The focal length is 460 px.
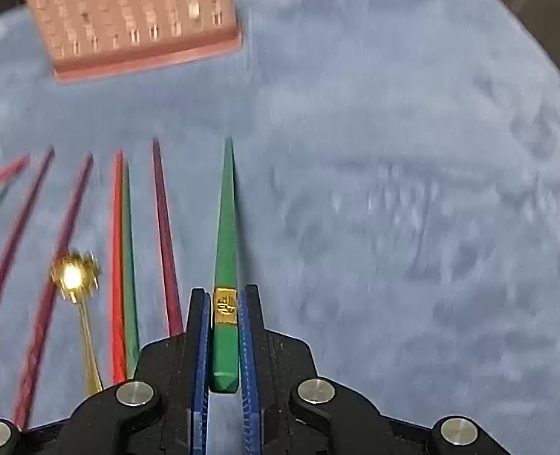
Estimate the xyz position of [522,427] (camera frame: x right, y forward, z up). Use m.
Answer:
(0.118, 0.184, -0.097)

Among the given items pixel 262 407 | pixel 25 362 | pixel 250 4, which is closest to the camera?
pixel 262 407

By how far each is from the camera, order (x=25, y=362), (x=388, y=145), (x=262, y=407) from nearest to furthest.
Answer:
(x=262, y=407) < (x=25, y=362) < (x=388, y=145)

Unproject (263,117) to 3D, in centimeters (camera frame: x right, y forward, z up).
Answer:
(-1.2, 33.3, 8.1)

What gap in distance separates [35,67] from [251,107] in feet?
0.865

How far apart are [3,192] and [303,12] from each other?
1.095ft

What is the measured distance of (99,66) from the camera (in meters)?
0.386

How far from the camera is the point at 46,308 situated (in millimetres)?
241

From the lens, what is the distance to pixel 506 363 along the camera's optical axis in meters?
0.206

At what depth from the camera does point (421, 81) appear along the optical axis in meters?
0.350

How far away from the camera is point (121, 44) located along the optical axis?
371 millimetres

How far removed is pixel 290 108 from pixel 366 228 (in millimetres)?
123

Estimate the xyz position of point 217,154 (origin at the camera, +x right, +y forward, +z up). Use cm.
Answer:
(-4.2, 31.2, 5.0)

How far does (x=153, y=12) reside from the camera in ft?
1.157

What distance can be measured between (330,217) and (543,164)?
0.163 meters

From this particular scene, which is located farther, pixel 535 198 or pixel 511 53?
pixel 511 53

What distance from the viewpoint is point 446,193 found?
0.277 meters

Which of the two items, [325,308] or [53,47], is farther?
[53,47]

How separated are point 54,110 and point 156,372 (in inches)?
13.97

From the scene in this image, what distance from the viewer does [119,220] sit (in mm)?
277

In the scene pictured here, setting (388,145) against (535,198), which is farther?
(388,145)

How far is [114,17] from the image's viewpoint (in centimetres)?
35.0

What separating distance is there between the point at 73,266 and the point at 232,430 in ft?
0.424
